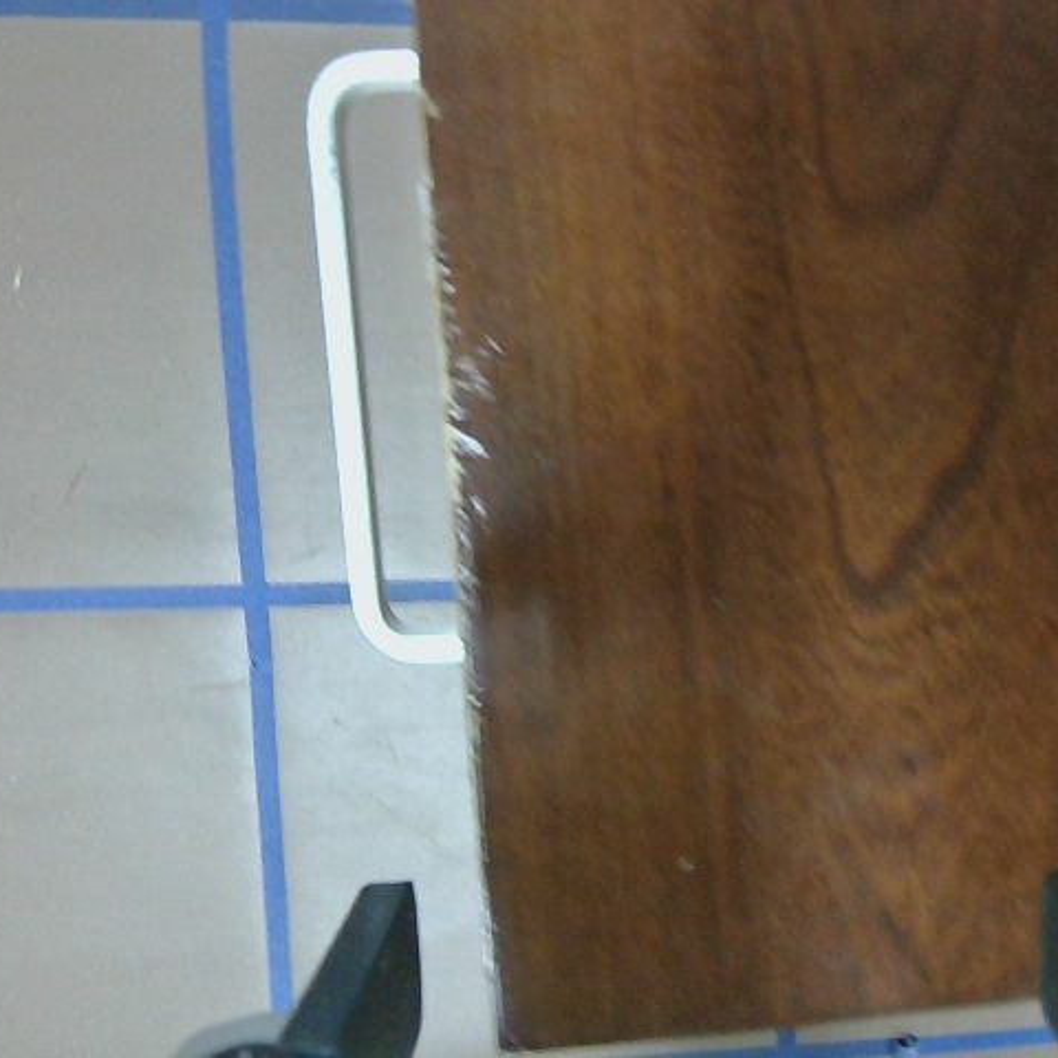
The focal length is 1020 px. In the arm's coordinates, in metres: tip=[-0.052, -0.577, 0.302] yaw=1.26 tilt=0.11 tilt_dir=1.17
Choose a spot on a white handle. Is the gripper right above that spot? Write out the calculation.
White handle: at (364, 71)
Spot straight below the gripper: (655, 722)
Offset right in the image ≈ -0.070 m
Offset up in the image ≈ 0.168 m
Image right, in the arm's axes = (cos(yaw), sin(yaw)) = (cos(1.26), sin(1.26)) = (0.306, 0.952)
Image up, in the arm's axes = (-sin(yaw), cos(yaw)) = (-0.952, 0.306)
Move = offset right · image right + offset up · image up = -0.070 · (0.306, 0.952) + 0.168 · (-0.952, 0.306) = (-0.181, -0.015) m
New position = tip + move = (-0.052, -0.577) + (-0.181, -0.015) = (-0.233, -0.592) m
Length of the move = √((-0.181)² + (-0.015)²) = 0.182 m
Lined up (within 0.02 m)? 0.182 ≥ 0.02, so no
